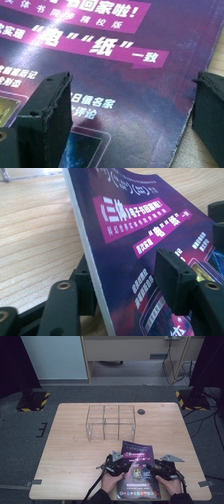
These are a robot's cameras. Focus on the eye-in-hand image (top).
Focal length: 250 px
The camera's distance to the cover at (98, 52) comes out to 13.4 cm.
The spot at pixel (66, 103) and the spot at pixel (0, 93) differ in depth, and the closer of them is the spot at pixel (66, 103).
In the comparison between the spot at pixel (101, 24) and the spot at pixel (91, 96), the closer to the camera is the spot at pixel (91, 96).
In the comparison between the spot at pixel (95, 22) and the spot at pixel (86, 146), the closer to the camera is the spot at pixel (86, 146).
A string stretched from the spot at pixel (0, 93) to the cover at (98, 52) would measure 5.7 cm.
